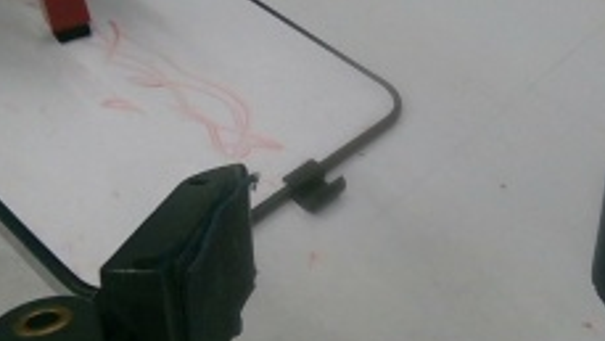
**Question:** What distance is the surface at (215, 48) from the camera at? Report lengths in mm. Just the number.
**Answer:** 277

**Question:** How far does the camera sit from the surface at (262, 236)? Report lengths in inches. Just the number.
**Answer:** 8.2

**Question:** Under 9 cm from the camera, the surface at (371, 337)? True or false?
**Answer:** False

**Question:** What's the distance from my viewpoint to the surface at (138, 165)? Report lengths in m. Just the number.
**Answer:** 0.222

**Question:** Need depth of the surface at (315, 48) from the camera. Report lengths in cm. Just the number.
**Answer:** 28.8

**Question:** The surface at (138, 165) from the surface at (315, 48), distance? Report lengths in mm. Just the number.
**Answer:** 111

